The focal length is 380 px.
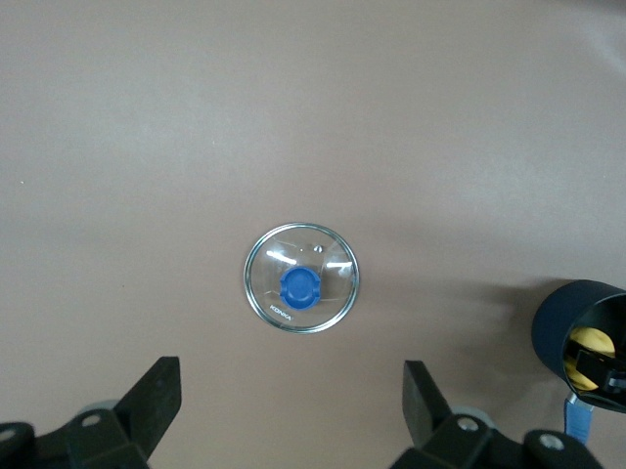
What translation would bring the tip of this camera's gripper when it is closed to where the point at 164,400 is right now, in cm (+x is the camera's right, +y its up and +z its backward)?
(-4.4, 0.4, 2.8)

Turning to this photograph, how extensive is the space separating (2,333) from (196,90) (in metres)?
0.481

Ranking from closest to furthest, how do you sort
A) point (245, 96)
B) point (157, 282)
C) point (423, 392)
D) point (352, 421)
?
point (423, 392) < point (245, 96) < point (157, 282) < point (352, 421)

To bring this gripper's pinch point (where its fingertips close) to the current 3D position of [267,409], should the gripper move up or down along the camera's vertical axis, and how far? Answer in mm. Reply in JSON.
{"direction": "down", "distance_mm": 215}

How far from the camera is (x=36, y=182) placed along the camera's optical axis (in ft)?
1.805

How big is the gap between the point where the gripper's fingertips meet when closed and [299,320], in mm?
428

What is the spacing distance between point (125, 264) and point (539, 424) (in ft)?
2.334

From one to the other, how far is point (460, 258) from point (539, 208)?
0.456 feet

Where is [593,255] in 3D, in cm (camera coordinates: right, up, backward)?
(42.6, -2.6, -57.7)

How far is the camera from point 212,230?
1.851ft

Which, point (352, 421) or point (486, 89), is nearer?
point (486, 89)

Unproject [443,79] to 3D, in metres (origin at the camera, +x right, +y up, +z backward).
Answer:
(0.181, 0.227, -0.536)

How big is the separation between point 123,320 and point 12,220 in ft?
0.720

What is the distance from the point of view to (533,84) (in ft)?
1.767

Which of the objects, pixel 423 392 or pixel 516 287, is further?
pixel 516 287

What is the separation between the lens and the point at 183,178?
55.2 cm

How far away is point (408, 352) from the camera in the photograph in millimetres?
598

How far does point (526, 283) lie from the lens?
583 millimetres

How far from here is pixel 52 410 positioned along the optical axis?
60.6 centimetres

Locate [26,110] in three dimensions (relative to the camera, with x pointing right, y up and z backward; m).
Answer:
(-0.411, 0.182, -0.535)

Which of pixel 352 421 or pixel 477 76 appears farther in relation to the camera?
pixel 352 421

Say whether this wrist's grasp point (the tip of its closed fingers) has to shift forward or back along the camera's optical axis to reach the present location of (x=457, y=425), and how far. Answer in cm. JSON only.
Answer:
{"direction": "back", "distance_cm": 5.9}

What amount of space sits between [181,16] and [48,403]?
628mm

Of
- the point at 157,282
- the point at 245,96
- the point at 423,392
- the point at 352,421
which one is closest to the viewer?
the point at 423,392

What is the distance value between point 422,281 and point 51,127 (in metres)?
0.589

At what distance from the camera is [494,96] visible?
0.540 metres

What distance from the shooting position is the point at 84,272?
0.572 m
